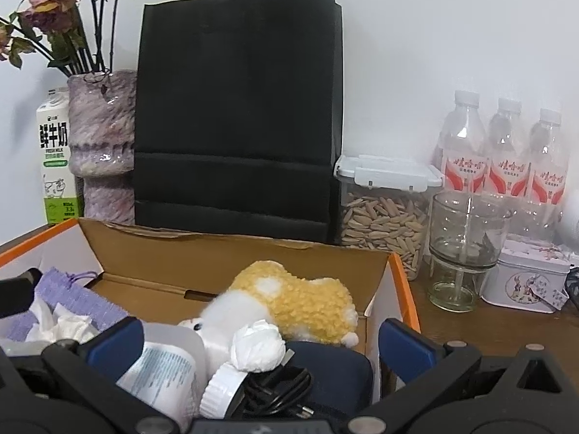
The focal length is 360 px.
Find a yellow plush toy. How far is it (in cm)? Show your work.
Location: (316, 310)
Opposite edges: (230, 286), (357, 322)
Size in the image = √((357 - 230)² + (322 - 286)²) = 132 px
Real size ≈ 10.2 cm
Depth = focal length · real size / size in the image = 360 · 10.2 / 132 = 27.8 cm
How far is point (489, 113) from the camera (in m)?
0.388
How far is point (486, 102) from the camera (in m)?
0.387
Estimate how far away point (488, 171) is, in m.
0.374
